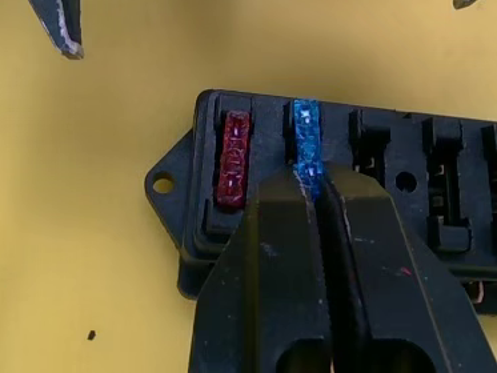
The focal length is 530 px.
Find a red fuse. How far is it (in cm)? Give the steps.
Pixel: (233, 159)
Edge pixels: (228, 208), (238, 111)
Size in pixels = sqrt((238 - 228)**2 + (208 - 111)**2) = 98 px
Real size ~ 2.1 cm
Depth = focal length * real size / size in pixels = 530 * 2.1 / 98 = 11.4 cm
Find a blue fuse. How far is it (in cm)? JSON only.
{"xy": [303, 129], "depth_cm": 11.1}
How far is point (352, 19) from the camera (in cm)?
15.4
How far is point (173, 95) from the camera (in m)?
0.137
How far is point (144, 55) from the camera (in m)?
0.139
